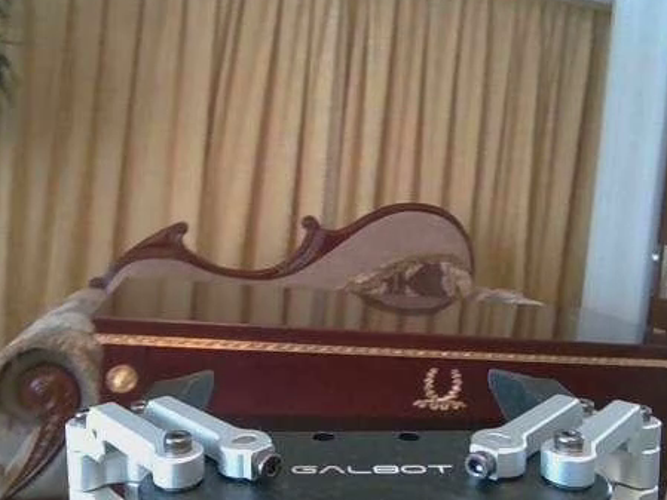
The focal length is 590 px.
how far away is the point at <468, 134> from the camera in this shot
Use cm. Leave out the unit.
336.2
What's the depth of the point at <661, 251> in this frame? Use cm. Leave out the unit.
261.6
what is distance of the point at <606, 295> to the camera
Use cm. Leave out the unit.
294.5
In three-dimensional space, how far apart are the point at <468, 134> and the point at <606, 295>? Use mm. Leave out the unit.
1154
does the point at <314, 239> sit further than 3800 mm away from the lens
no
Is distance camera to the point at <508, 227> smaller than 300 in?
yes
